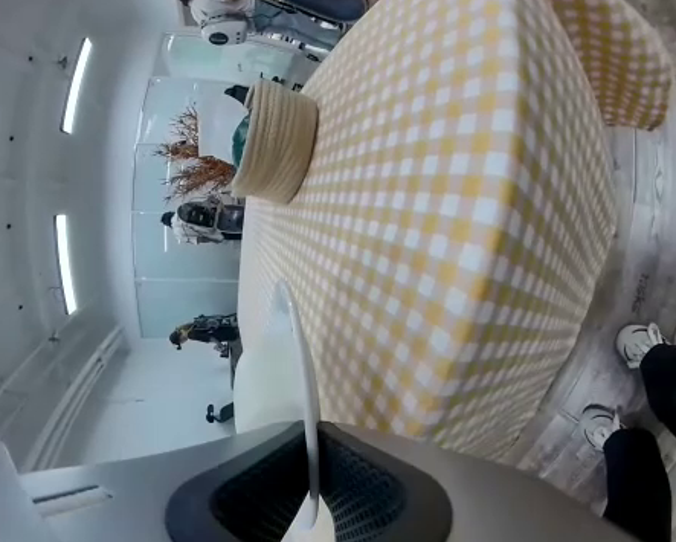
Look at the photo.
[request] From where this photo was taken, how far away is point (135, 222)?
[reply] 2.85 metres
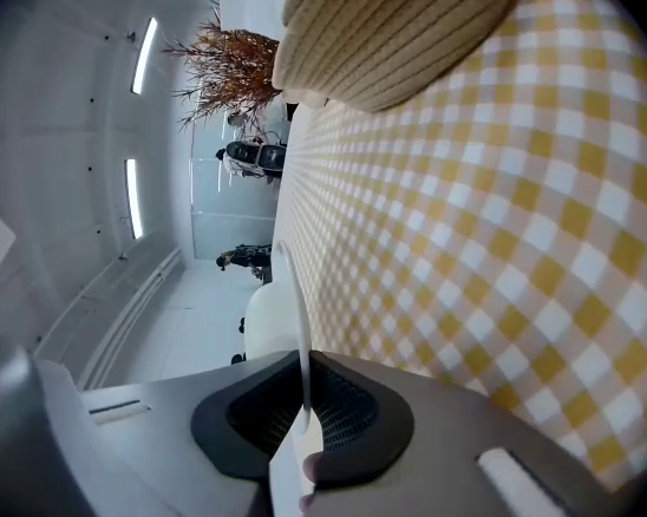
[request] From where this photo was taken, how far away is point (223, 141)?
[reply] 2.70 metres
